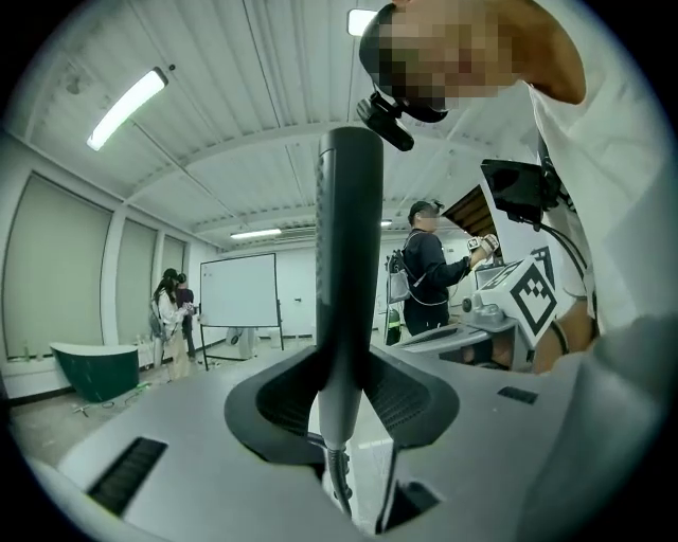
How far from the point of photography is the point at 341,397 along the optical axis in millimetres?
94

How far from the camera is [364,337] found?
0.087m

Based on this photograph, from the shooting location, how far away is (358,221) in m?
0.073

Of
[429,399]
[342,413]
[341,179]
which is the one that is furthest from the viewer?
[342,413]

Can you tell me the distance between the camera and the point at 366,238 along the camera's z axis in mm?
75

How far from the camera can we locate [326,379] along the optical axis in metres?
0.093

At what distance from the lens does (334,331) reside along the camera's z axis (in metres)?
0.084

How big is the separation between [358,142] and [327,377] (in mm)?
135

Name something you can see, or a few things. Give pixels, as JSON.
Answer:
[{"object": "whiteboard", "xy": [238, 288]}, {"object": "green tub", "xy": [95, 371]}]

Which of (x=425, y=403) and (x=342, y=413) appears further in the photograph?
(x=342, y=413)

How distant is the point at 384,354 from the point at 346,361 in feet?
0.073

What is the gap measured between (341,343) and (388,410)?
0.163ft

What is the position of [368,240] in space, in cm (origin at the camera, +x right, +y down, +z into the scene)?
(1.3, -1.4, 7.5)

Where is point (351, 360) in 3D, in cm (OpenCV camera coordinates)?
(0.6, 5.4, 8.7)

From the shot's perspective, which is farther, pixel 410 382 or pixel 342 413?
pixel 342 413

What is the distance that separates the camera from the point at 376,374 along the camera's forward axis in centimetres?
8.5

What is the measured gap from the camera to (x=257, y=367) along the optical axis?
2.55 inches

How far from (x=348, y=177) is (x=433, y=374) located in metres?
0.099
